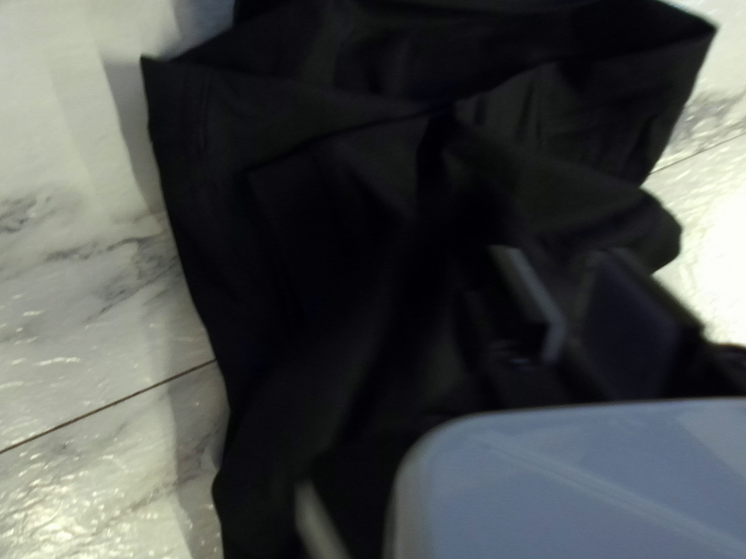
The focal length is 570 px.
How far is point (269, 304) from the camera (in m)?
0.241
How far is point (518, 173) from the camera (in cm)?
25.5
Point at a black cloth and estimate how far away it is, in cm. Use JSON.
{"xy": [390, 134], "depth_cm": 24.5}
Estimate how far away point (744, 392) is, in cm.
10.6
